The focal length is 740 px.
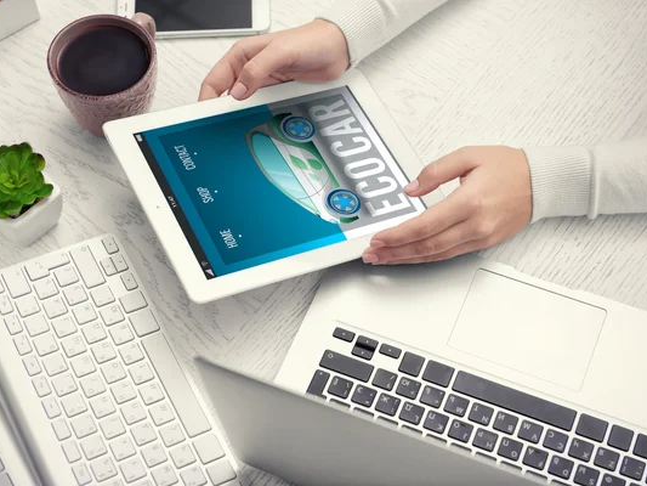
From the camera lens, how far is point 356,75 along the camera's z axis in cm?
79

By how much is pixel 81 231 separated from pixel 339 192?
0.85 ft

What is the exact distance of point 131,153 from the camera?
27.6 inches

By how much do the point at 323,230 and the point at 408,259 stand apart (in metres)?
0.08

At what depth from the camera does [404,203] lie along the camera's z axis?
0.72 meters

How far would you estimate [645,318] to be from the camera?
0.69m

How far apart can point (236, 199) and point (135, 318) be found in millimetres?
144

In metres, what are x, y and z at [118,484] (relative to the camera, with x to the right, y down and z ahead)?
(-0.17, 0.20, 0.61)

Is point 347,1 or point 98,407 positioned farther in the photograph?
point 347,1

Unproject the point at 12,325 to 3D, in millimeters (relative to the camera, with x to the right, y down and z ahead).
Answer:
(-277, 73, 657)

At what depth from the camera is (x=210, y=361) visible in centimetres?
44

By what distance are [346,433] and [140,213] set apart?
386 mm

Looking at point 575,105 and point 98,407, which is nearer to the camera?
point 98,407

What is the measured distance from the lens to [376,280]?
705 millimetres

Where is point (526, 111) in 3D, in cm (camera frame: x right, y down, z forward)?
(22, -14, 81)

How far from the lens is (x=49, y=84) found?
0.80 m

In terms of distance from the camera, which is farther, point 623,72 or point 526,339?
point 623,72

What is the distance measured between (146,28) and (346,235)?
0.96 feet

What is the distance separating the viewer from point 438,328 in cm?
68

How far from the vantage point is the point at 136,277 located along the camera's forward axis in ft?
2.26

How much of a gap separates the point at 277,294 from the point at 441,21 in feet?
1.28
